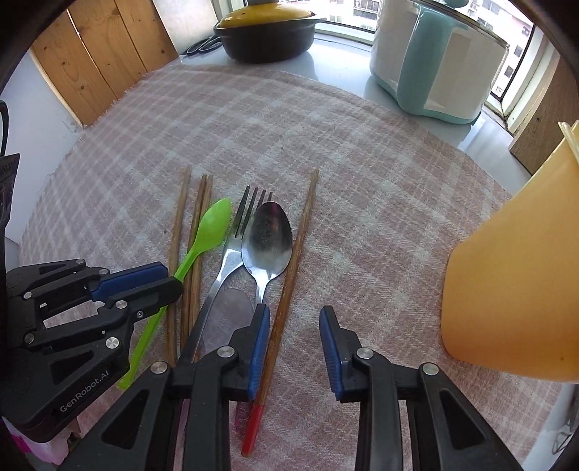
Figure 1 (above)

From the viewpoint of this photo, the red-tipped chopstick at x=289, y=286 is 14.2 centimeters away.
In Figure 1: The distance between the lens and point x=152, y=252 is 15.8 centimeters.
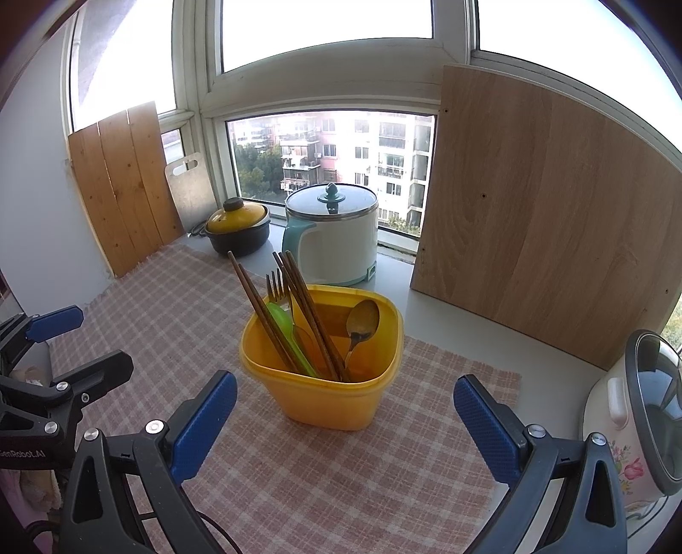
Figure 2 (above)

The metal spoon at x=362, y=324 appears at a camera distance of 28.4 centimeters.
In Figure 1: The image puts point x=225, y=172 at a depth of 17.7 centimeters.
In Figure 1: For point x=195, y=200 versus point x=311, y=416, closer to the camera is point x=311, y=416.
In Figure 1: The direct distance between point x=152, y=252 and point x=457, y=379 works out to 26.4 centimeters.
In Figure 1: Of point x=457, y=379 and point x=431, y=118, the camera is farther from point x=431, y=118.
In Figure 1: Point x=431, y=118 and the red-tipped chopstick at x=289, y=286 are 25.8 centimeters apart.
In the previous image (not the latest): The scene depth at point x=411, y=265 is 14.3 centimeters.
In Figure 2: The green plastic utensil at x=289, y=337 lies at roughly 26.9 centimeters from the camera.
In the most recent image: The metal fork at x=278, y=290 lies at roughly 27.6 centimeters from the camera.
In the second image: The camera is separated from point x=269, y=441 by 28.2 centimeters.
